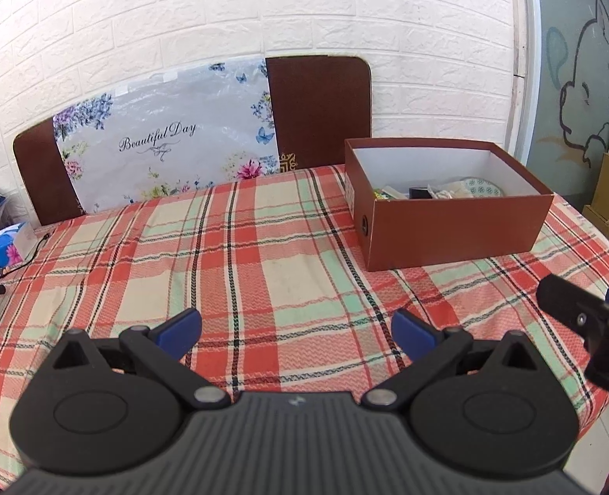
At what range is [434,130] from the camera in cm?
62.1

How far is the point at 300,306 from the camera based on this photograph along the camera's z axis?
0.31 m

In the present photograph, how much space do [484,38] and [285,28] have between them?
1.664 feet

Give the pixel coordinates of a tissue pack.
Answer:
(8, 246)

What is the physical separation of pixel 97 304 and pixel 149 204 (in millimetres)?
258

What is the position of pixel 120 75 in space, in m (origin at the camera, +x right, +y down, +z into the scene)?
(-0.356, -0.335, 0.410)

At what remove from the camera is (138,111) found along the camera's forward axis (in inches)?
17.63

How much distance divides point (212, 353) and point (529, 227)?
42.9 centimetres

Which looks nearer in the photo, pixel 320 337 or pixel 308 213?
pixel 320 337

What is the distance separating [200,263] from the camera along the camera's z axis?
14.65 inches

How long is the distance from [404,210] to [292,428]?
10.63 inches

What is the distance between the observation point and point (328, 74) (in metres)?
0.49

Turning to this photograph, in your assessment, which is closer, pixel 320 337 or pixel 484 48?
pixel 320 337

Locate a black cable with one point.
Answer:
(37, 247)

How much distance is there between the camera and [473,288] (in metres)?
0.31

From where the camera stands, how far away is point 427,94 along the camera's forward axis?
0.56 metres

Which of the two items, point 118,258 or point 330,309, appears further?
point 118,258

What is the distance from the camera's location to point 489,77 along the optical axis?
0.55 m

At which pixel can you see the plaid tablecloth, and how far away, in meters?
(244, 265), 0.365 meters

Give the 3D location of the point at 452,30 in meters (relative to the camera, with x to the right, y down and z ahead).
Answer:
(0.351, -0.501, 0.471)

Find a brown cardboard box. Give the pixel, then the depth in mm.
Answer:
(455, 230), 309 mm
